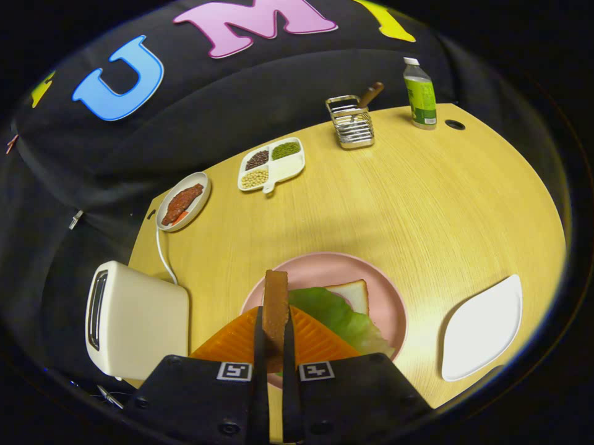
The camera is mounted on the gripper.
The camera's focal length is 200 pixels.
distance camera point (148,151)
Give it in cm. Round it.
It's roughly 50 cm from the lens.

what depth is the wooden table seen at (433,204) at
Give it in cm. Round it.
25 cm from the camera.

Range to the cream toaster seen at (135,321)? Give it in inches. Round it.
The camera is 7 in from the cream toaster seen at (135,321).

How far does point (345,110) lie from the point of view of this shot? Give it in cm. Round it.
I'd estimate 30 cm.

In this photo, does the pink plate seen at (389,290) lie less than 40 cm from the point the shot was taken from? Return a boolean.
true

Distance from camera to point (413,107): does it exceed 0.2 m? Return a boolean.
true

